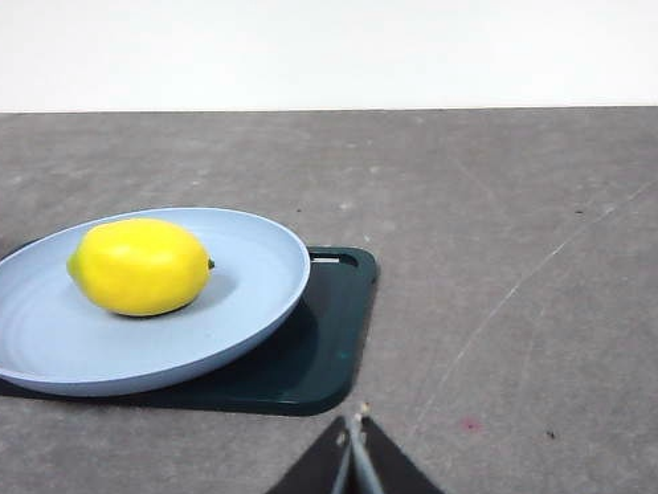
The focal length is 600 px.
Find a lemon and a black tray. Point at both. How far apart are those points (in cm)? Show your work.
Lemon: pixel (134, 265), depth ≈ 32.9 cm
Black tray: pixel (298, 374), depth ≈ 31.7 cm
Difference in the image plane ≈ 10.9 cm
Depth difference = 32.9 - 31.7 = 1.2 cm
Distance = √(difference in the image plane² + depth difference²) = √(10.9² + 1.2²) = 11.0 cm
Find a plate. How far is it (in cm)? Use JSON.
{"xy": [25, 323], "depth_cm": 35.1}
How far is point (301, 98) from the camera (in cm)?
72.6
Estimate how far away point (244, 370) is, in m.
0.321
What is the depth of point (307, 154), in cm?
60.4
